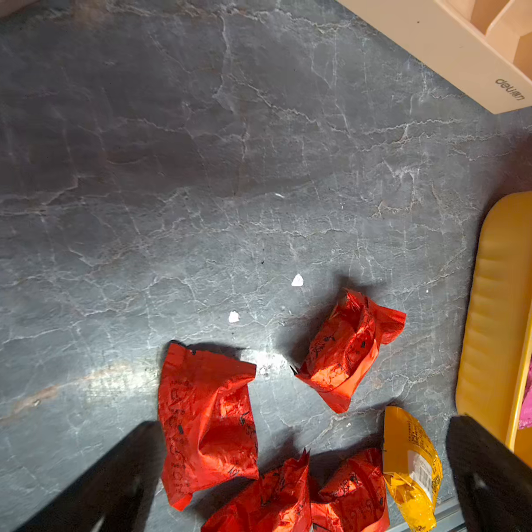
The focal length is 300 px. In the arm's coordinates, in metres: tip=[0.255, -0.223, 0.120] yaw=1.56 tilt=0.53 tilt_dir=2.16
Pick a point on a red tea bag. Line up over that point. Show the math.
Red tea bag: pixel (204, 400)
Where the gripper would land: (231, 319)
Error right in the image ≈ -0.022 m
Error up in the image ≈ -0.031 m
Image right, in the arm's axes = (cos(yaw), sin(yaw)) = (cos(1.56), sin(1.56)) = (0.011, 1.000)
Image up, in the arm's axes = (-sin(yaw), cos(yaw)) = (-1.000, 0.011)
Move = error right · image right + error up · image up = -0.022 · (0.011, 1.000) + (-0.031) · (-1.000, 0.011) = (0.031, -0.022) m
Target = tip + move = (0.255, -0.223) + (0.031, -0.022) = (0.286, -0.245) m
Length of the move = √(0.031² + (-0.022)²) = 0.038 m
Already lined up (within 0.02 m)? 0.038 ≥ 0.02, so no
